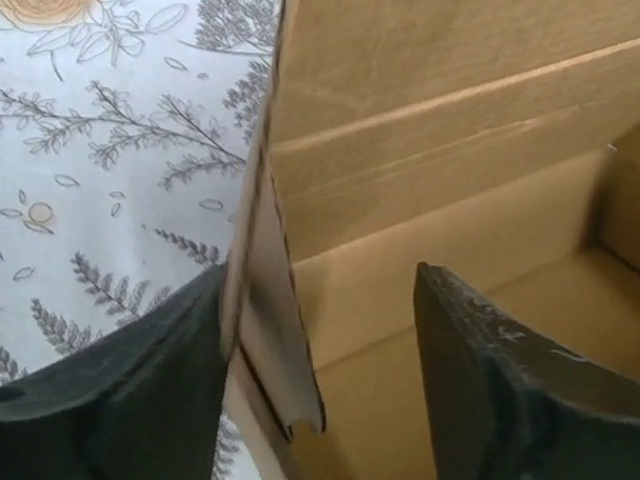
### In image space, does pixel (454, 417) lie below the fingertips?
Yes

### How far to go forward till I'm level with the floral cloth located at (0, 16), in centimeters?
11.7 centimeters

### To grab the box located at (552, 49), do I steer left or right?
Right

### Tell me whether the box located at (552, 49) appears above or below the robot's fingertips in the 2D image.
Above

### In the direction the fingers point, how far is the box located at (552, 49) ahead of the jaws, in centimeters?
2.5 centimeters

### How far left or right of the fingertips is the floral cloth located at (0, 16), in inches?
Left by 4.8 inches

